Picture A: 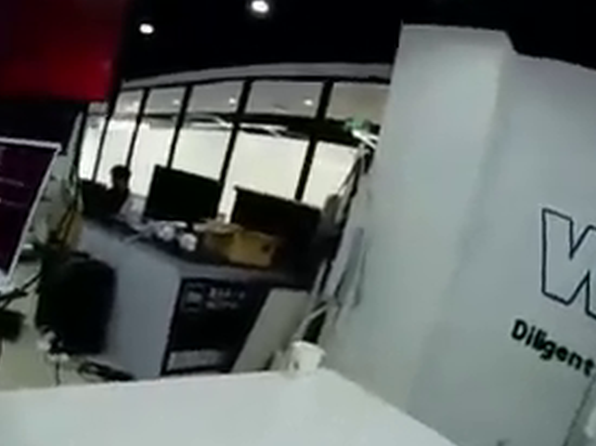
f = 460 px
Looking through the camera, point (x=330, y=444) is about 65.6 cm away.
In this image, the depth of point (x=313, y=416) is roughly 73.2 cm.
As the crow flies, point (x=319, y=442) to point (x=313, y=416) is 8.4 cm.
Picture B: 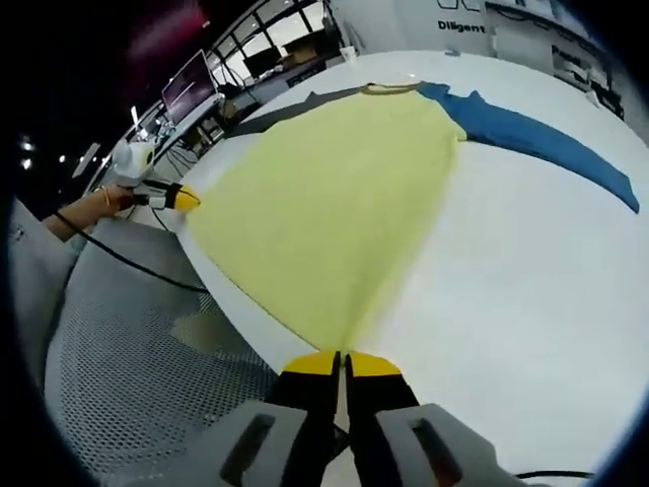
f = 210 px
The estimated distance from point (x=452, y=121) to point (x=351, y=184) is 16.3 cm.
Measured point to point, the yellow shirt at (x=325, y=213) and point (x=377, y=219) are 5.0 cm apart.
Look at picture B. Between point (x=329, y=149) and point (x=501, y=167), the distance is 20.1 cm.
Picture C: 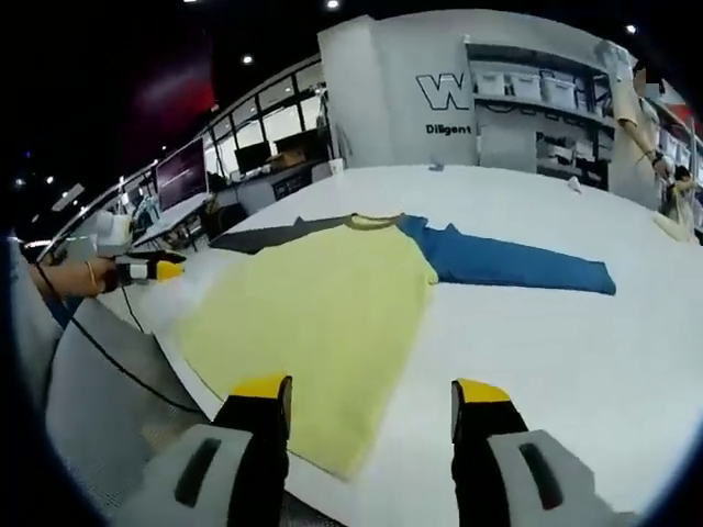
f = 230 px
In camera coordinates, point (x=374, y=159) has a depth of 251.6 cm.
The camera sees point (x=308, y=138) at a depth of 308.5 cm.
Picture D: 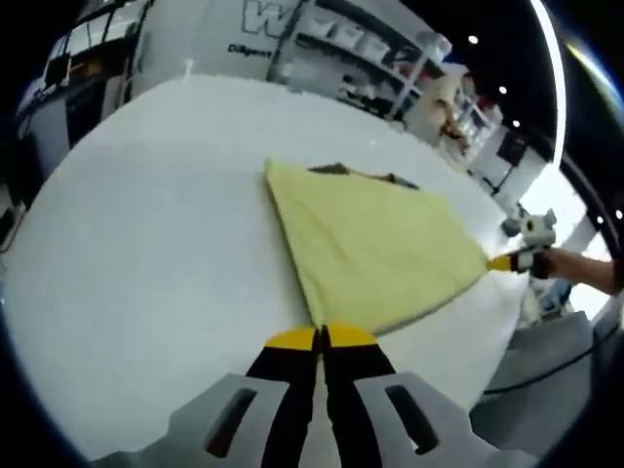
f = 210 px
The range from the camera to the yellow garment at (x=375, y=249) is 20.1 cm.
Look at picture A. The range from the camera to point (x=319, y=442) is 64.9 cm.
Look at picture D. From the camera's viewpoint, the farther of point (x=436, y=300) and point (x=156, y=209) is point (x=436, y=300).
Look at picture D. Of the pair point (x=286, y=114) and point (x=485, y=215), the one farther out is point (x=485, y=215).
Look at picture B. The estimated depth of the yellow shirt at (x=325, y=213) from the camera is 18.9 cm.
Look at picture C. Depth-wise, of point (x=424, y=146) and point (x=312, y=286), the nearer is point (x=312, y=286).
